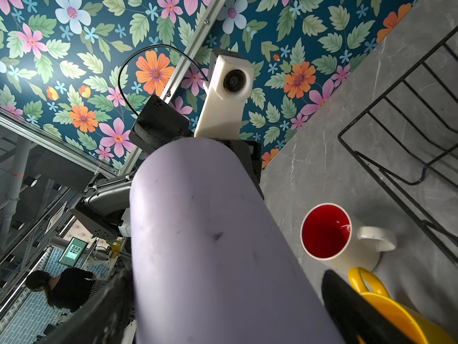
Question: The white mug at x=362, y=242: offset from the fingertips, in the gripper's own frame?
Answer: In the end effector's own frame, reaching the white mug at x=362, y=242 takes a move of 18.8 cm right, 12.1 cm down and 13.4 cm forward.

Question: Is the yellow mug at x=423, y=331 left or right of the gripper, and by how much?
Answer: Seen from the wrist camera, the yellow mug at x=423, y=331 is offset from the fingertips by 16.6 cm right.

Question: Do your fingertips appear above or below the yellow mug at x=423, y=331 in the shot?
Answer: The fingertips appear above the yellow mug at x=423, y=331 in the shot.

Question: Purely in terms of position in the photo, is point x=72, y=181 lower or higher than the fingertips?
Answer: Point x=72, y=181 is higher in the photo.

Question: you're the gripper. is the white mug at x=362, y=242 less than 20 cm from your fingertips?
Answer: no

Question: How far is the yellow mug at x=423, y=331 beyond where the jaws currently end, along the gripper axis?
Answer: The forward distance from the fingertips along the tool axis to the yellow mug at x=423, y=331 is 2.6 cm.

